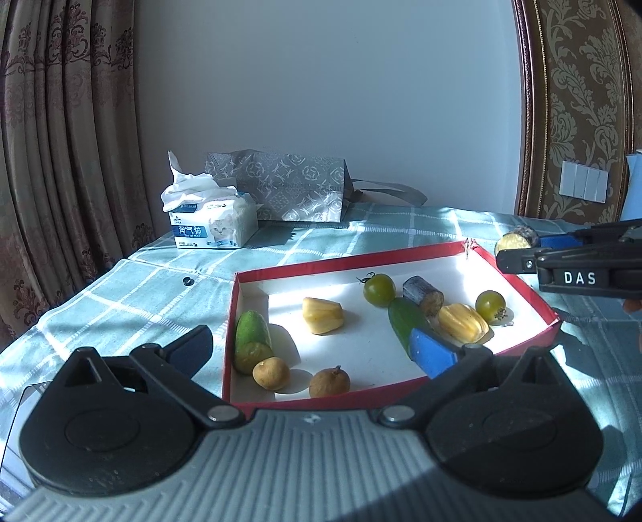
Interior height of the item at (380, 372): 1.1 in
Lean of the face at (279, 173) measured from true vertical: 7°
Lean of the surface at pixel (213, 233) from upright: 8°
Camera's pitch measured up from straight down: 62°
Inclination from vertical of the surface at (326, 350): 89°
